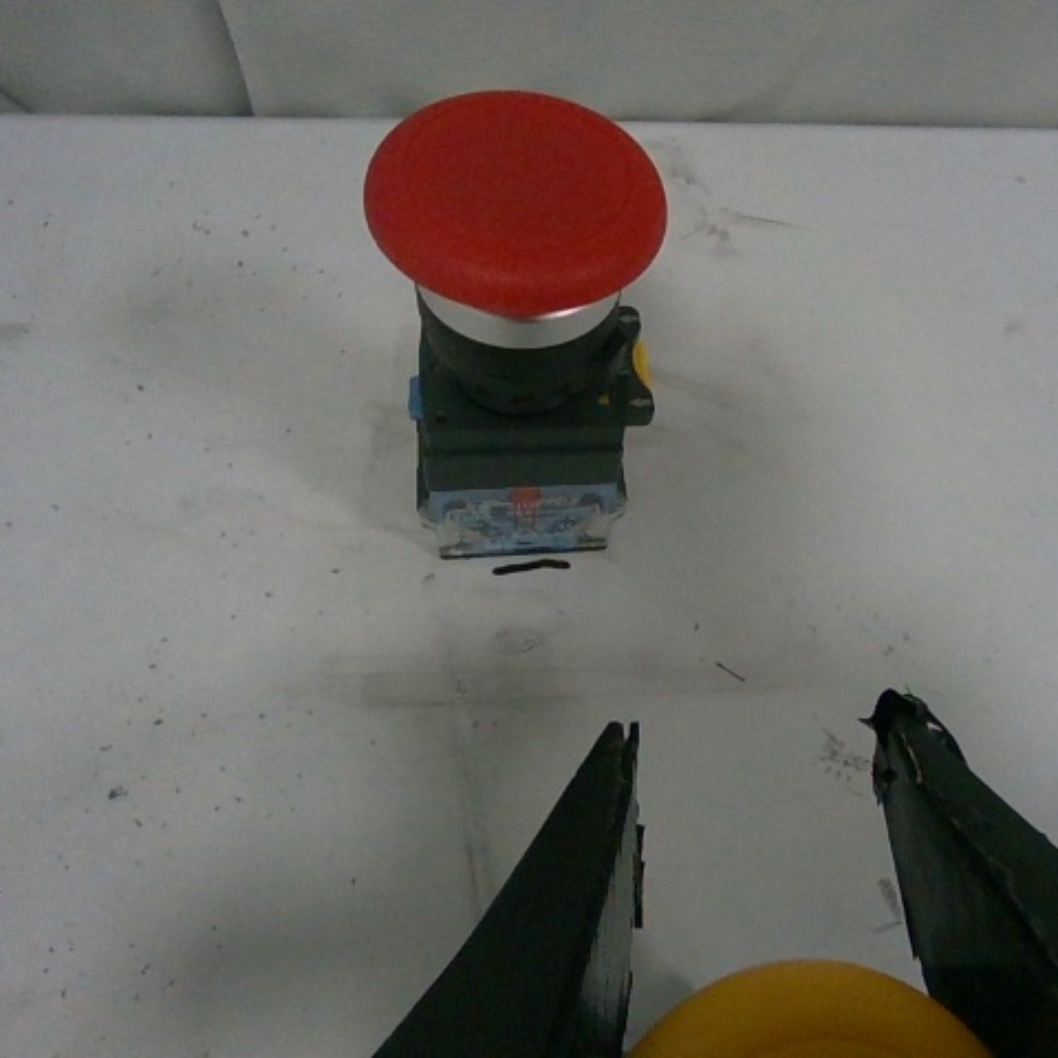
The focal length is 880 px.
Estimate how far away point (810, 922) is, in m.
0.14
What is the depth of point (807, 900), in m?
0.15
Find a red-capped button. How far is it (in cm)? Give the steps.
Location: (514, 203)
Endpoints: (364, 203), (664, 203)
Size in pixels = 664 - 364 = 300 px
Physical size ≈ 3.7 cm
Distance = focal length * physical size / size in pixels = 880 * 3.7 / 300 = 10.9 cm
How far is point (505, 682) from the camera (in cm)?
15.7
